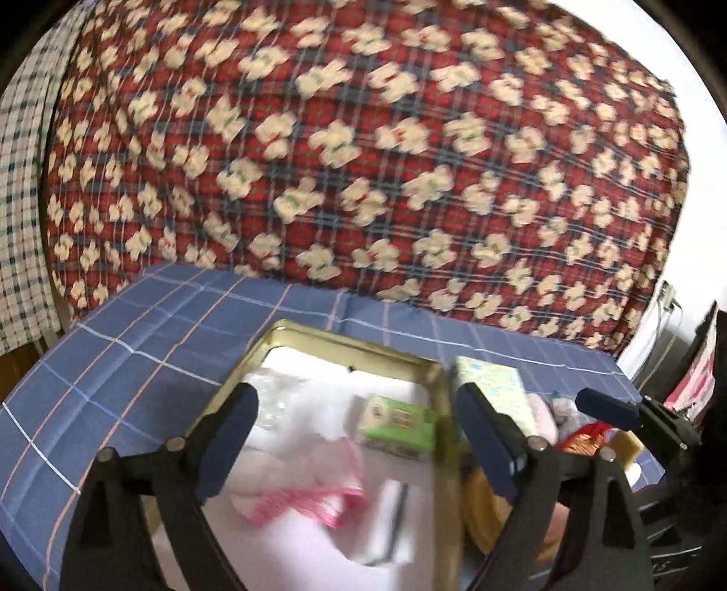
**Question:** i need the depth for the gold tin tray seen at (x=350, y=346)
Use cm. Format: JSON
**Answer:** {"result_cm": 30.8}

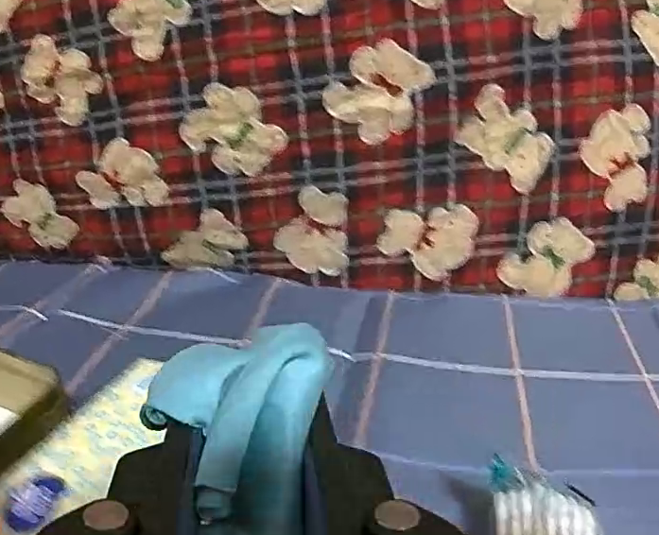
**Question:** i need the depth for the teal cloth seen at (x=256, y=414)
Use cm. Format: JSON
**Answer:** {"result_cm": 9.6}

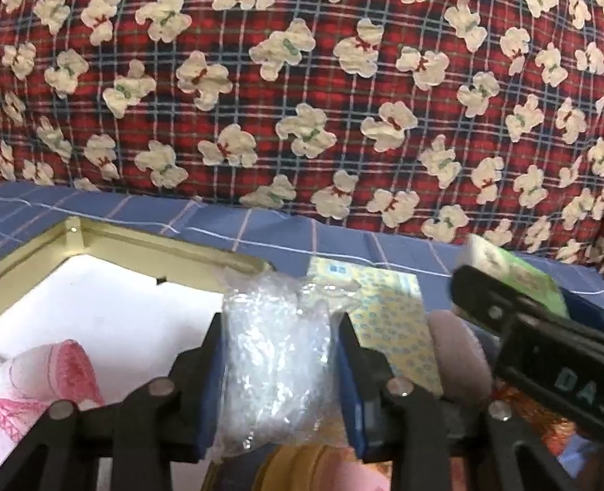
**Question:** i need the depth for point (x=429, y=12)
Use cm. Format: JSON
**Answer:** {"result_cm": 34.0}

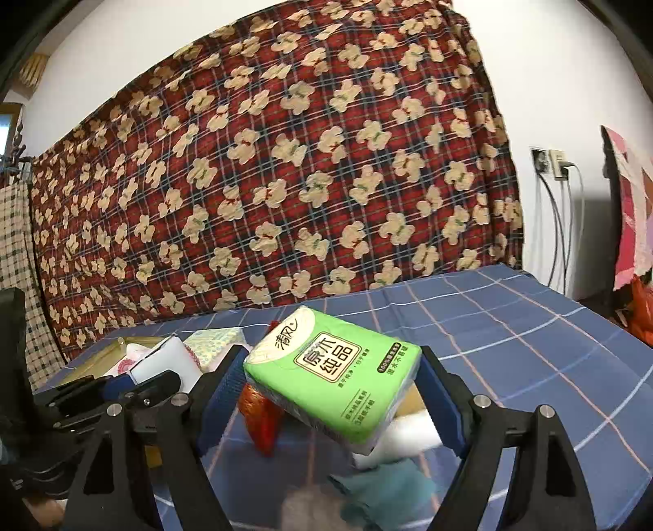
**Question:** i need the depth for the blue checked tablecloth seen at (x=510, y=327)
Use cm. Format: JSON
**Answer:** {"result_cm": 27.8}

